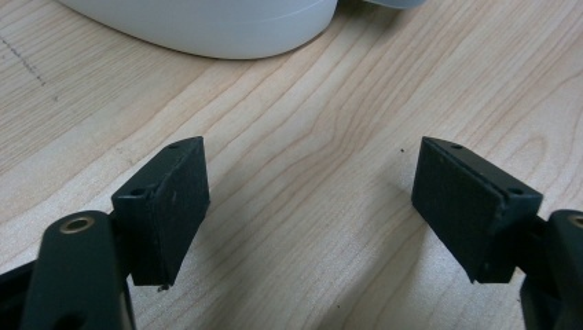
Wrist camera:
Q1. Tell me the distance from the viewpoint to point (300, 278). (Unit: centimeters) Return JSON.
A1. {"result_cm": 9.3}

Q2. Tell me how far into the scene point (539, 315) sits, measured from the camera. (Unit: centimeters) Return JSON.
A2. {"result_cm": 6.2}

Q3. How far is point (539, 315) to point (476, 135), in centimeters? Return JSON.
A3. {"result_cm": 7.2}

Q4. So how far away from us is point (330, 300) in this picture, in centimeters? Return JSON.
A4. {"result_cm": 9.0}

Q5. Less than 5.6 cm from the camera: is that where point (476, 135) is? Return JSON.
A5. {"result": false}

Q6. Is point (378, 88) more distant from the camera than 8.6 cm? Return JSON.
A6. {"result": true}

